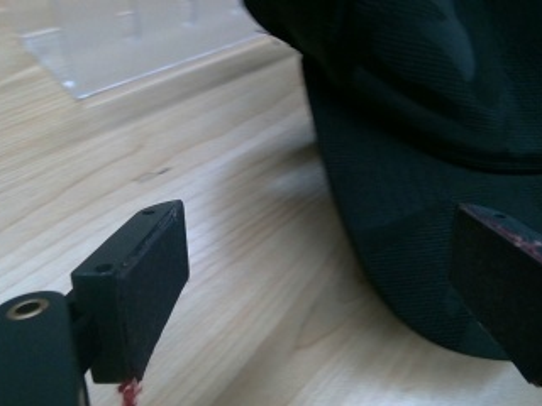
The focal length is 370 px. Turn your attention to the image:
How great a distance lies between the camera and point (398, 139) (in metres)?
0.158

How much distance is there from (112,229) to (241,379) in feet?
0.288

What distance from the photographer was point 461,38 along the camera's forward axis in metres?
0.134

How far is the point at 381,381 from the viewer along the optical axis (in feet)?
0.516

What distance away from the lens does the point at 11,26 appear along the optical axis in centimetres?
23.3

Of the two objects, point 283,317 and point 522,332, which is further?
point 283,317

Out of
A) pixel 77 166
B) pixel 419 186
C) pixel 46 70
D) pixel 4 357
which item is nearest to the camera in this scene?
pixel 4 357

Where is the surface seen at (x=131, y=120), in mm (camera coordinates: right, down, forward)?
(-79, -46, 210)

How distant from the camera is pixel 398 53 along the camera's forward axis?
134mm

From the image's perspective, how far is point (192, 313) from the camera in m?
0.157

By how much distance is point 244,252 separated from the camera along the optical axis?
178 millimetres

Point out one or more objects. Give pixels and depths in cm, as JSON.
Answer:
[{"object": "brim", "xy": [432, 212], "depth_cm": 15.1}]

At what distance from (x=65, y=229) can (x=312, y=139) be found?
5.74 inches

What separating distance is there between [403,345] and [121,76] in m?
0.213

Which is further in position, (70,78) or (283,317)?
(70,78)

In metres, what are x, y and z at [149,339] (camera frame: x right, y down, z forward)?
(-0.025, 0.028, 0.077)

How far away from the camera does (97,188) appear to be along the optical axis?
0.594 feet

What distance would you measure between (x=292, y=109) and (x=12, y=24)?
7.22 inches
